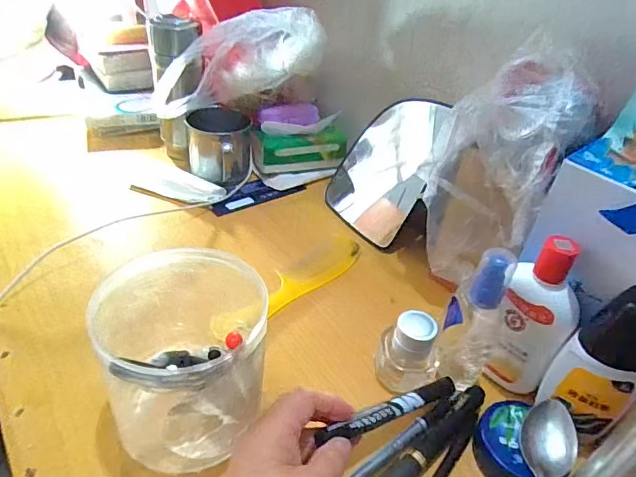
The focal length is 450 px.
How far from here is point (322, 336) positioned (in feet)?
1.46

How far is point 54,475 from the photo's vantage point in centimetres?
31.9

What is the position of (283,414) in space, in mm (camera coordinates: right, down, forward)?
(-21, 108, 278)

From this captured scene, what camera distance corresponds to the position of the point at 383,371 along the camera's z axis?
39.9 centimetres

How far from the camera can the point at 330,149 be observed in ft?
2.15

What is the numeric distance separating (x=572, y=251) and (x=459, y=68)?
0.27 m

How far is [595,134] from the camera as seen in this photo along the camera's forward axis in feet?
1.19

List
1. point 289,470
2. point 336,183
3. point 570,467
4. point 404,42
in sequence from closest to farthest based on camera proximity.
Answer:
point 289,470 < point 570,467 < point 404,42 < point 336,183

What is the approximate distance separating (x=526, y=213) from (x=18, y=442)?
430 mm

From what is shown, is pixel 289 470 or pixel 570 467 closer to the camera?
pixel 289 470

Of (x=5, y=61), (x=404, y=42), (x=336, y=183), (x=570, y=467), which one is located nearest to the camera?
(x=570, y=467)

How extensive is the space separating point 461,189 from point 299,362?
0.22 m

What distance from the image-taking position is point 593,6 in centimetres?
38.0

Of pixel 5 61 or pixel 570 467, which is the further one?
pixel 5 61

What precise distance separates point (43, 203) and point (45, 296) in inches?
6.73

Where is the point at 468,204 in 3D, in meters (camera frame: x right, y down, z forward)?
(0.143, -0.032, 0.433)

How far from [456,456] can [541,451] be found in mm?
61

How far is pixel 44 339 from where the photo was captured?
0.41 metres

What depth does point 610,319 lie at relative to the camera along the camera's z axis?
316 millimetres

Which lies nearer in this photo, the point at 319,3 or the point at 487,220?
the point at 487,220

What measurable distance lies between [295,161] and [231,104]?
0.384 feet

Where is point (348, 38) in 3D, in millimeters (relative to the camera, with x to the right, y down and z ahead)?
(41, -273, 622)

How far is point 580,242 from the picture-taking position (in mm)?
348
